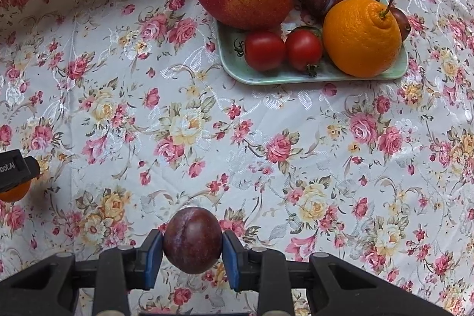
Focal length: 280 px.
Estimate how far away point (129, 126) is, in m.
0.230
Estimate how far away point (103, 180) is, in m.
0.230
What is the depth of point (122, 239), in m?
0.226
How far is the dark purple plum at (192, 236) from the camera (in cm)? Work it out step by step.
Physical size ≈ 3.2 cm
Endpoints: (192, 206), (192, 274)
Size in the image = 274 - 206 = 68 px
Distance from the camera = focal length · physical size / size in the image = 280 · 3.2 / 68 = 13.2 cm
